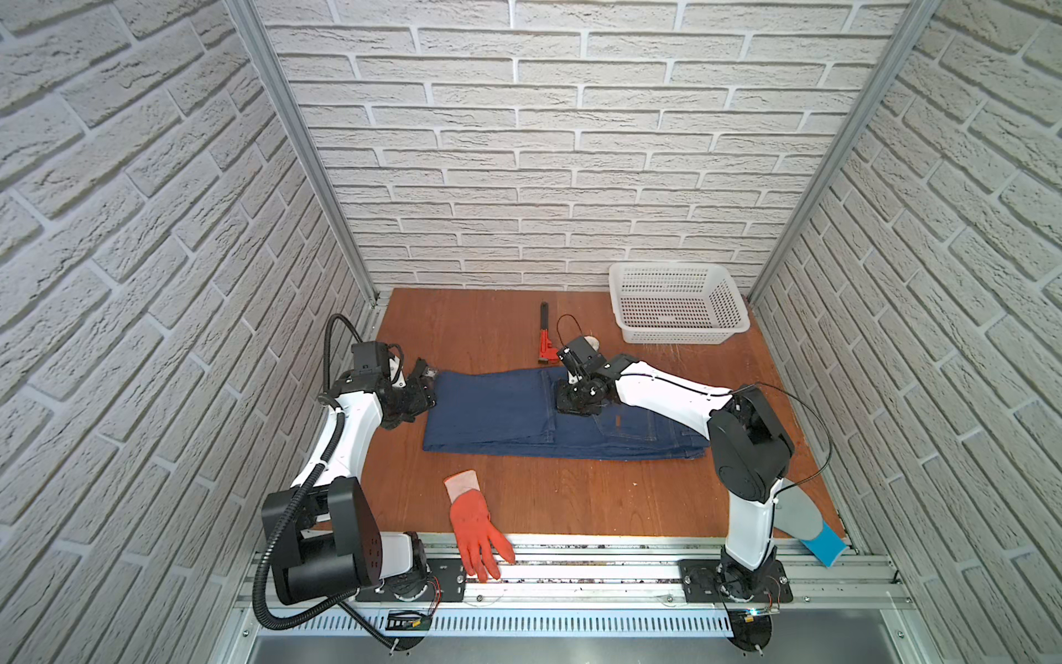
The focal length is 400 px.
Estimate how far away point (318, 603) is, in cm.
44.0
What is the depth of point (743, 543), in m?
0.630
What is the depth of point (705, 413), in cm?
53.6
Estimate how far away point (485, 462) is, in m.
0.904
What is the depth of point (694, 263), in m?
1.195
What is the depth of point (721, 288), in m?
1.184
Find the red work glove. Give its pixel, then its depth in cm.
(479, 540), 78.3 cm
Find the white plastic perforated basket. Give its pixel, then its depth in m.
(696, 302), 1.241 m
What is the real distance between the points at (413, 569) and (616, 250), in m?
0.916
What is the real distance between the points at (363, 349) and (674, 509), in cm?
69.9
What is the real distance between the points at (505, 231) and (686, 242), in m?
0.514
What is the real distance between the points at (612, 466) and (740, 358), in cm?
49.9
